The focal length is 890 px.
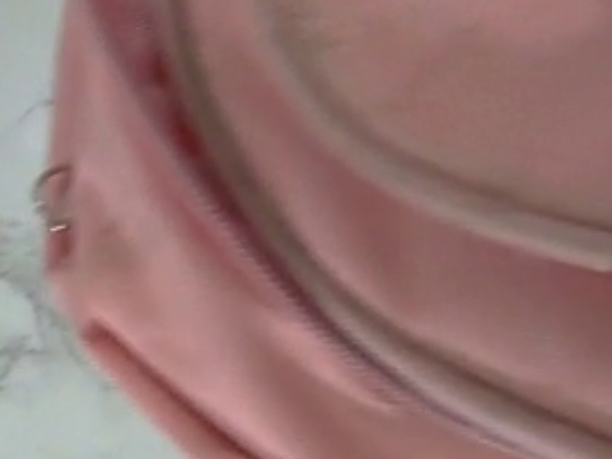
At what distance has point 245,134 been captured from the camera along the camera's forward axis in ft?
0.440

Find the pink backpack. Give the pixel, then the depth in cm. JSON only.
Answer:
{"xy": [493, 100], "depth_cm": 11.8}

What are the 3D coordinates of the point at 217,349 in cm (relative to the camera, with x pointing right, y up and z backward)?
(-1.4, -1.8, -13.5)

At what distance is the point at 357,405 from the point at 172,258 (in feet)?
0.114

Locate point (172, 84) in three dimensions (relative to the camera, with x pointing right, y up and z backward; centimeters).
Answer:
(-2.1, 2.3, -13.9)

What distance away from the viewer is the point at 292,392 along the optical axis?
0.134 meters

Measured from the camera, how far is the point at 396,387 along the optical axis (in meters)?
0.129

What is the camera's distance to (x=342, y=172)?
127 mm

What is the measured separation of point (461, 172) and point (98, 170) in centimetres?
5.8

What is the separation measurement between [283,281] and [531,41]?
1.82 inches

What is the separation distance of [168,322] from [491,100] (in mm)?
58

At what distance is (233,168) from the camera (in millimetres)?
135

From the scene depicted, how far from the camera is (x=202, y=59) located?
0.453ft

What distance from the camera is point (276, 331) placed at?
13.3 cm

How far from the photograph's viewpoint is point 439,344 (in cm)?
12.4
